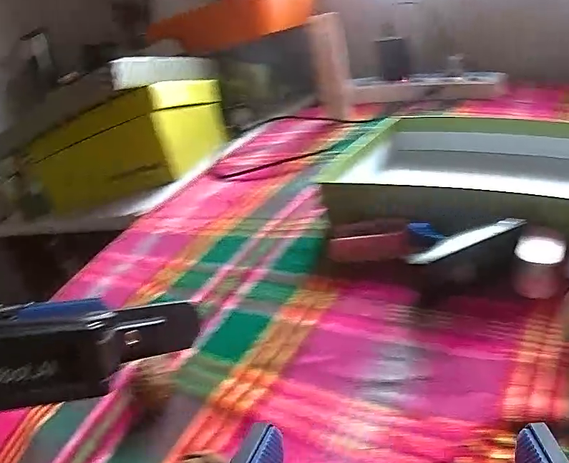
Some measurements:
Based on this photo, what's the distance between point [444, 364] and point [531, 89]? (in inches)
20.7 in
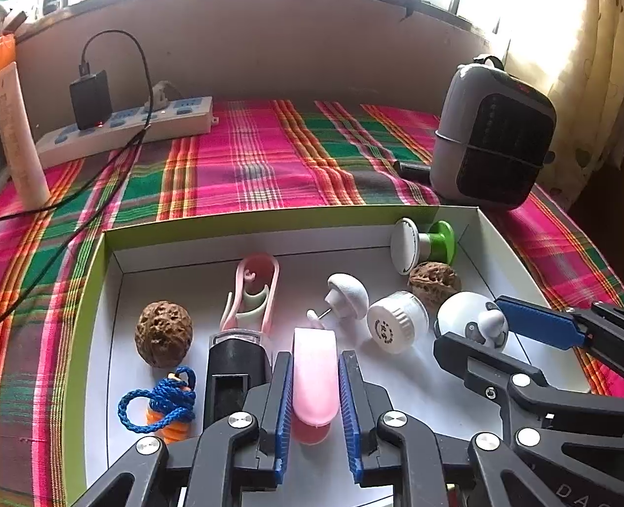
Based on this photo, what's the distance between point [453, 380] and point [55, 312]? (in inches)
9.2 in
